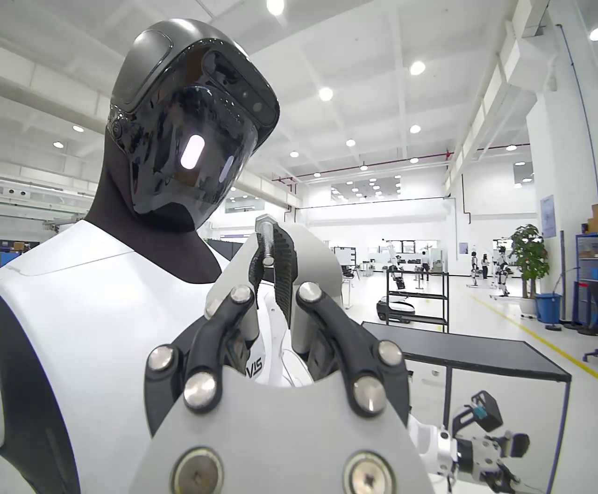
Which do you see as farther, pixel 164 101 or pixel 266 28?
pixel 266 28

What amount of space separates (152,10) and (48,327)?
4001 millimetres

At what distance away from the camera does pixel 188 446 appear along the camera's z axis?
0.156ft

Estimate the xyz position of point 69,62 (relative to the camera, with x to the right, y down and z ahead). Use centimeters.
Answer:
(-327.3, -261.7, 307.0)

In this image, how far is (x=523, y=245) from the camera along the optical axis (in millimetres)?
3793

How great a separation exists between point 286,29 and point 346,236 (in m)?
5.561

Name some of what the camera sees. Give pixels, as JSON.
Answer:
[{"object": "threaded bolt", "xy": [267, 243]}]

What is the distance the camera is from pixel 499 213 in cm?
588.8

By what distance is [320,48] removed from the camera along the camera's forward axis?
327.9 centimetres

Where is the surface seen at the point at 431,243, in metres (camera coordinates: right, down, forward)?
(4.202, 0.160, 6.519)

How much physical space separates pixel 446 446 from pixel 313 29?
417.5 cm

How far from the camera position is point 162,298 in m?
0.214

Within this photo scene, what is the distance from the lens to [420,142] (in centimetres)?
572.0

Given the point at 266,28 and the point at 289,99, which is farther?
the point at 289,99

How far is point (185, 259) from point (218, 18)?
3.733 metres

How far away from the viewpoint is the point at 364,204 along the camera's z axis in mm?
7314

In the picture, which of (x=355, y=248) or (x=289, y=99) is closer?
(x=289, y=99)

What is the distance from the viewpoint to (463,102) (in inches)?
171.49
